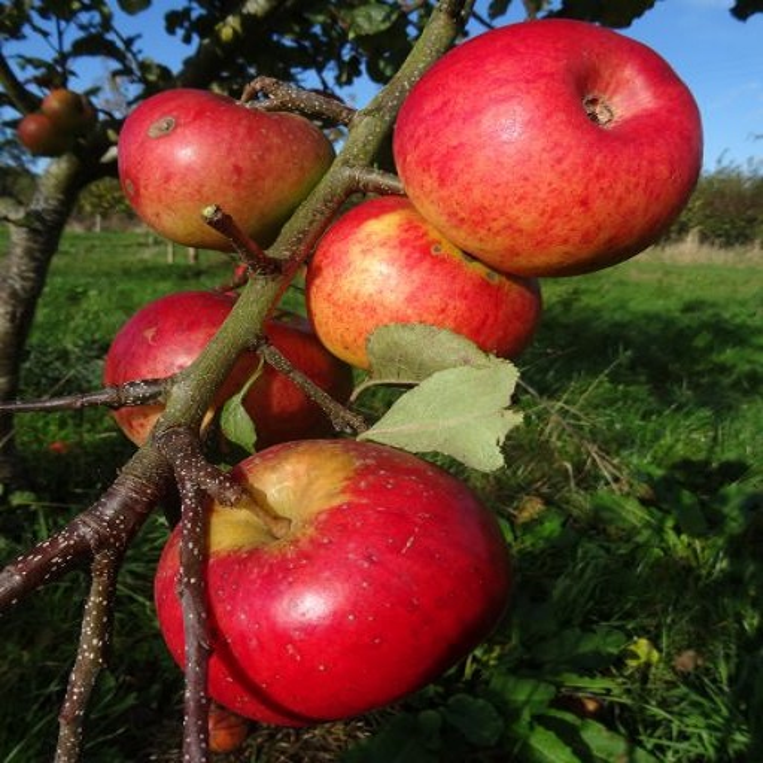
**With the gripper opened to 20 cm, will the ripe red apple located at 340,583 fit between the fingers?**
yes

**What distance is there between the ripe red apple located at 340,583 and the apple leaf located at 455,415? Use a full sentence.**
The estimated distance from the apple leaf located at 455,415 to the ripe red apple located at 340,583 is 5.4 cm.

**Quick check: width of the twig located at 213,477? Use a full sentence.**
Side to side, the width of the twig located at 213,477 is about 0.6 cm.

**What is the depth value of the ripe red apple located at 340,583? Use a full sentence.**
In this image, the depth of the ripe red apple located at 340,583 is roughly 26.5 cm.

